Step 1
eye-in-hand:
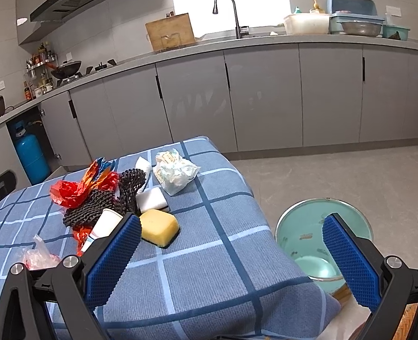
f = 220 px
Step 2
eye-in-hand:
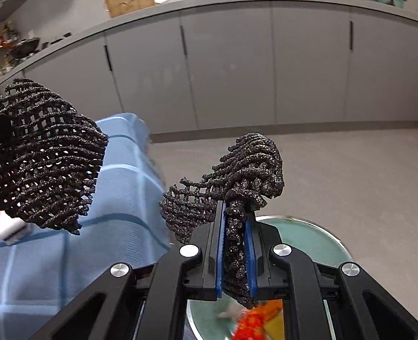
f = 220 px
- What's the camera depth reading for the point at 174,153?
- 123.8 cm
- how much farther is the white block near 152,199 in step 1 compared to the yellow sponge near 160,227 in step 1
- 7.7 cm
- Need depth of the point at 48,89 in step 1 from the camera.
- 167.3 cm
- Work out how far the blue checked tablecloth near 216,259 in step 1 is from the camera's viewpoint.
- 30.1 cm
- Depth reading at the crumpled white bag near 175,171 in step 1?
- 44.2 cm
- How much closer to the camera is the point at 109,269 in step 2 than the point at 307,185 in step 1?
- 107.7 cm
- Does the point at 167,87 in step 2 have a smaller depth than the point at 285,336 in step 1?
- no
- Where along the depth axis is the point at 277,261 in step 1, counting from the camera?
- 27.5 cm
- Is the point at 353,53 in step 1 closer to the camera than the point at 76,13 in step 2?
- yes
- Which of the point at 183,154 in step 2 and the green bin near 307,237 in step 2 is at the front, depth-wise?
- the green bin near 307,237 in step 2
